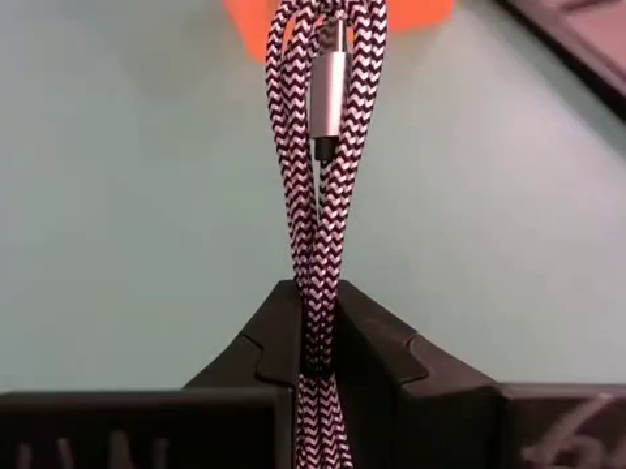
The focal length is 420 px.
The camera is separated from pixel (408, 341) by 7.3cm.
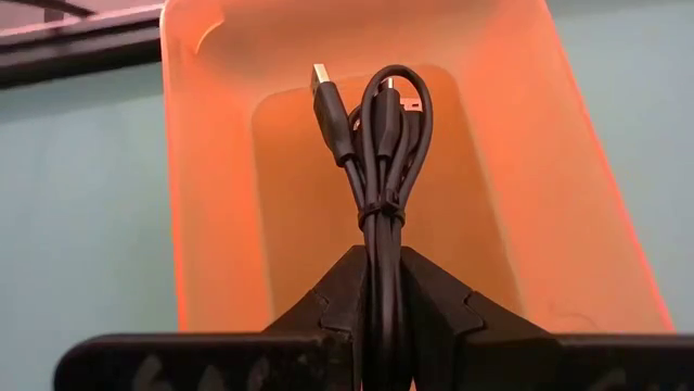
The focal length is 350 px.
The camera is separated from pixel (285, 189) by 17.4cm.
